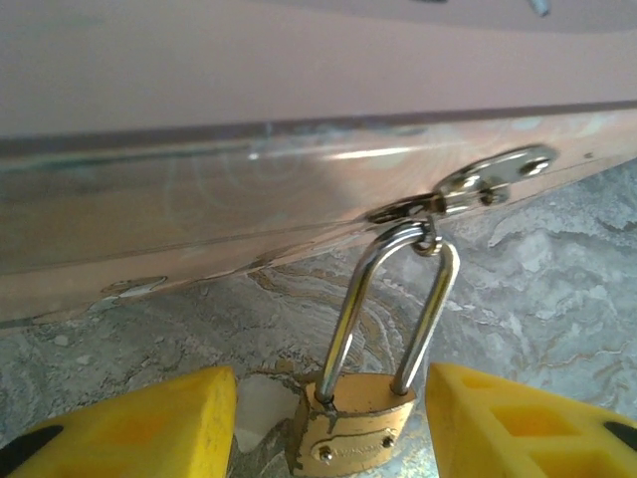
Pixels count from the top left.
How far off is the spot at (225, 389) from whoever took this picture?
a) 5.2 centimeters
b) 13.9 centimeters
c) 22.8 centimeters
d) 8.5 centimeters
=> d)
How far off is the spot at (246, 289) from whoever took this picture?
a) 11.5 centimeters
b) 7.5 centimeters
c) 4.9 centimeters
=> a)
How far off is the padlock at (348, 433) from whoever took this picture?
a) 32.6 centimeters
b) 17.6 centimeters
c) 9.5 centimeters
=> c)
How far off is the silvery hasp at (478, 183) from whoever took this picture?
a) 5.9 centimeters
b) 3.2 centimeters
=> a)
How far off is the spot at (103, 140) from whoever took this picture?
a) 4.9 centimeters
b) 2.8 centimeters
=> b)
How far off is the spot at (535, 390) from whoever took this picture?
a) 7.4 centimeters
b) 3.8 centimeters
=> a)
